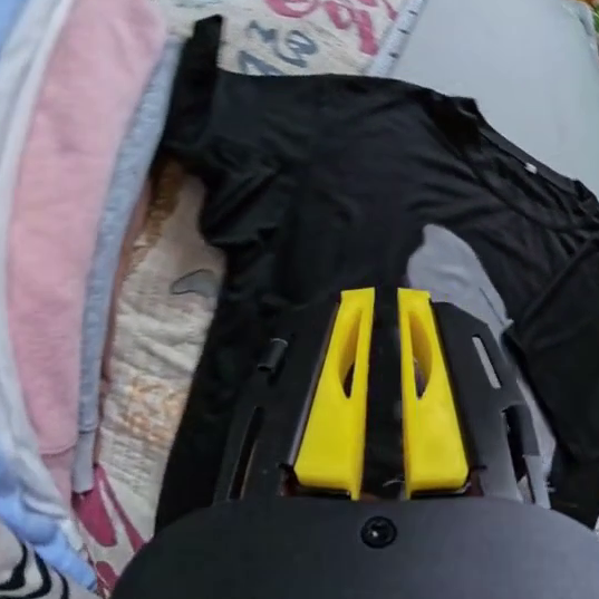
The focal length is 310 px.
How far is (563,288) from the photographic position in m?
0.363

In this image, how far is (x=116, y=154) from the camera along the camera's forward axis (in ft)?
0.846

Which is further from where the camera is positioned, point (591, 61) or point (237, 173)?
point (591, 61)

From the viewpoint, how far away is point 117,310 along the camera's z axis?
33.9 cm

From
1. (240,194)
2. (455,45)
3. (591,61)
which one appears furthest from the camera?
(591,61)

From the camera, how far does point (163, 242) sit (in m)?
0.357

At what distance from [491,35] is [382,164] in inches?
20.78

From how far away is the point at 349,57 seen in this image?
16.19 inches

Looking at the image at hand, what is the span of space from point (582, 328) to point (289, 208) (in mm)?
482

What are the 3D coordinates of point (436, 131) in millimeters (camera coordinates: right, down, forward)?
(183, -242, 372)

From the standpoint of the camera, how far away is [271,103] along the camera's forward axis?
382 millimetres

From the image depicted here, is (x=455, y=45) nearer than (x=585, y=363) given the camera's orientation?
No

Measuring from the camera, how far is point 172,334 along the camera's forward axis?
0.343 metres

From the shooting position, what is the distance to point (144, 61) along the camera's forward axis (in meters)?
0.248

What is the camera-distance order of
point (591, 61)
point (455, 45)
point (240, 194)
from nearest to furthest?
point (240, 194)
point (455, 45)
point (591, 61)

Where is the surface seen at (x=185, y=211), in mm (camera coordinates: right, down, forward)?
(-139, -101, 361)

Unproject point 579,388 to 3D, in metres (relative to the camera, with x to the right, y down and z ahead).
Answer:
(0.417, 0.148, 0.336)

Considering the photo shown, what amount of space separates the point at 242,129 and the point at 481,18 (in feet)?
2.151

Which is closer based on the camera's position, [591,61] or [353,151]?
[353,151]

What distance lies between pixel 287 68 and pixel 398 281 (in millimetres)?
358

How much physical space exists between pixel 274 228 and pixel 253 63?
27.8 cm

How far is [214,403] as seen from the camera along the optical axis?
13.12 inches

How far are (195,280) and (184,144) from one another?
155 mm
